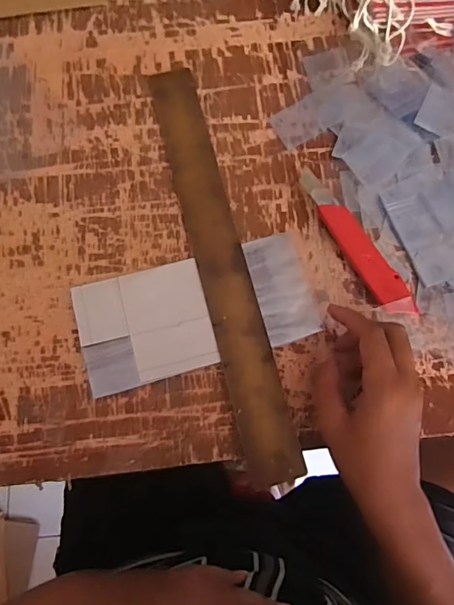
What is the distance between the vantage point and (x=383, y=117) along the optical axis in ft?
1.566

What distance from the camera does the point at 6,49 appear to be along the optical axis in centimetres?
51.2

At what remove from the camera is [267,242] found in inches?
17.70

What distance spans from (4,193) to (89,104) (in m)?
0.133

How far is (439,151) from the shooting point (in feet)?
1.536

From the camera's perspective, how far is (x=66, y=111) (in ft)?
1.605

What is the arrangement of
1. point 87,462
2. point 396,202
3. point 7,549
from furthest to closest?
point 7,549 → point 396,202 → point 87,462

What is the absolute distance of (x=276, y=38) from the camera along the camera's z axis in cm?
51.8

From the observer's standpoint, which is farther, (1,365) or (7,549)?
(7,549)

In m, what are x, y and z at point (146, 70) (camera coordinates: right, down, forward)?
(-0.090, -0.258, 0.505)

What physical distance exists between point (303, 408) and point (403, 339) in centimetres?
10.8

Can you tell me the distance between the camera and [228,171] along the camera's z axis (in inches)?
18.56

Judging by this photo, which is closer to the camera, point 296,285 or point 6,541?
point 296,285

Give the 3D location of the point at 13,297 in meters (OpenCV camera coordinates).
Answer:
(-0.208, -0.005, 0.438)

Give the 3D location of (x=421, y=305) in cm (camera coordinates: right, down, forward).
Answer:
(18.6, 0.3, 43.3)

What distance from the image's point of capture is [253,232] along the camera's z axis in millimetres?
454

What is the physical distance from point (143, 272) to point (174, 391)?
0.119 metres

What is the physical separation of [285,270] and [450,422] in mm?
204

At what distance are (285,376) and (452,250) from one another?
0.205 m

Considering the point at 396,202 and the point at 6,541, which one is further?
the point at 6,541

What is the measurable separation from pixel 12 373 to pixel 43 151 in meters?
0.234

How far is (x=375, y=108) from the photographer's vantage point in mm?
481

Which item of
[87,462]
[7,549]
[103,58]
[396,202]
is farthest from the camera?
[7,549]
